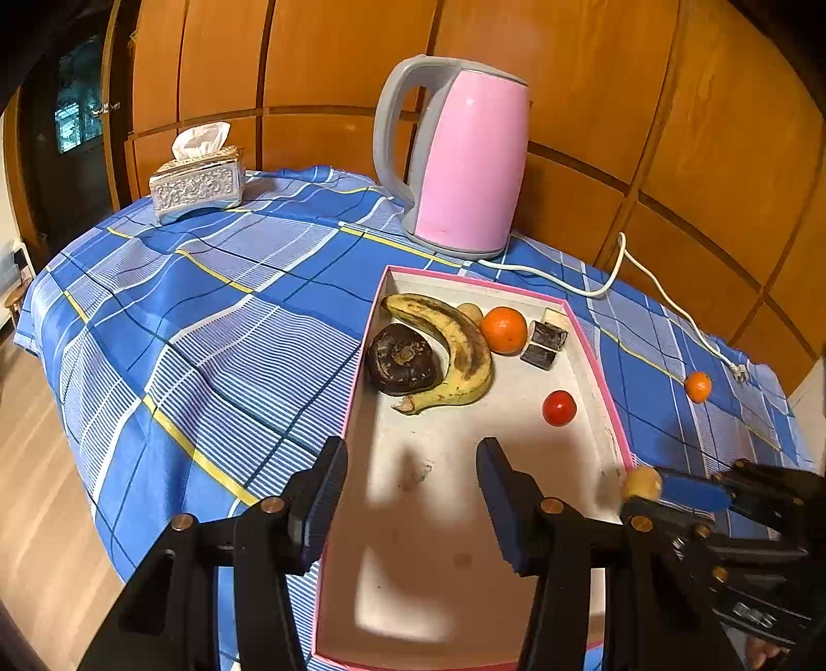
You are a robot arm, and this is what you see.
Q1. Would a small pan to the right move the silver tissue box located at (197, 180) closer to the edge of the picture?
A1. yes

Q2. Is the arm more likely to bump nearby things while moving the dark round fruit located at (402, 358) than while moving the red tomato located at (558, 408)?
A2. yes

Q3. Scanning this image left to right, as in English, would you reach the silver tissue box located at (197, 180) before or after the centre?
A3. before

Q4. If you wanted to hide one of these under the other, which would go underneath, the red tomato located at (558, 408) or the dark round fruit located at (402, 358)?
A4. the red tomato

